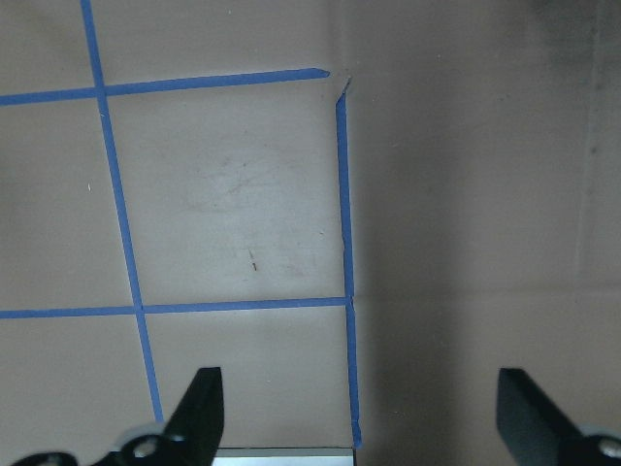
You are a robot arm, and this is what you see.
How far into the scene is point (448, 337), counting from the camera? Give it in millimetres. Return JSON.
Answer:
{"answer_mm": 500}
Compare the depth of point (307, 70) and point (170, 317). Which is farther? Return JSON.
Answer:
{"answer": "point (170, 317)"}
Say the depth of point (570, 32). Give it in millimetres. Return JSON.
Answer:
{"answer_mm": 416}
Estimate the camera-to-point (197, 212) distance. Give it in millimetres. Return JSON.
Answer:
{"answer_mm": 483}
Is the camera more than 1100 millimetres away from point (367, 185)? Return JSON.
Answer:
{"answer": false}
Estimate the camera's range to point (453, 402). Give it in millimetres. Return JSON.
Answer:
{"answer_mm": 521}
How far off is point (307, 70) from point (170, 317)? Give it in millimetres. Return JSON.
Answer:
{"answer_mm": 311}
